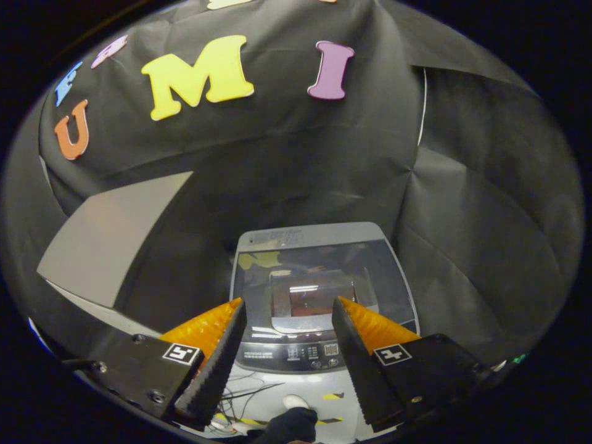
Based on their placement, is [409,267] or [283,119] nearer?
[283,119]

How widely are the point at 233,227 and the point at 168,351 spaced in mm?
899

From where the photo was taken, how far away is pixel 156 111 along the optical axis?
437mm

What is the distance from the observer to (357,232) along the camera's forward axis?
486 millimetres

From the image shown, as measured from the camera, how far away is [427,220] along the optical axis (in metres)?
0.675

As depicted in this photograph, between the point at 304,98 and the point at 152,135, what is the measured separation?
54.2 cm

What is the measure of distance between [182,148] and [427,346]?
2.567 ft

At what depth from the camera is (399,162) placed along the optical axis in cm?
69.6

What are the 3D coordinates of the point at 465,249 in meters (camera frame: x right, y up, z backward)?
(0.602, -0.102, -0.520)

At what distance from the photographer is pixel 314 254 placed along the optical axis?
0.449 m

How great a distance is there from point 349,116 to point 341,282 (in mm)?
662

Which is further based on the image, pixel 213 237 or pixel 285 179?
pixel 285 179

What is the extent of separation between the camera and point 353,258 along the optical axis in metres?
0.447

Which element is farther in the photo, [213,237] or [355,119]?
[355,119]

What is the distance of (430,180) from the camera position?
62.4cm

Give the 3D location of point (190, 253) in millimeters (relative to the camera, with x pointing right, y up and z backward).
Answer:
(-173, -58, -297)

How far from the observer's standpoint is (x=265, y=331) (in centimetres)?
33.6
